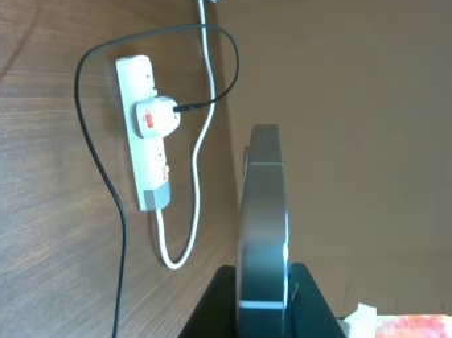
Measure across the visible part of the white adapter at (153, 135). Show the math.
True size ≈ 20.1 cm
Endpoints: (141, 56), (165, 204)
Size in pixels = √((165 - 141)² + (204 - 56)²) = 150 px
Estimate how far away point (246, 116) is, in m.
0.95
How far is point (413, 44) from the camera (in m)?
0.84
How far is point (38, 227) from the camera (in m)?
0.39
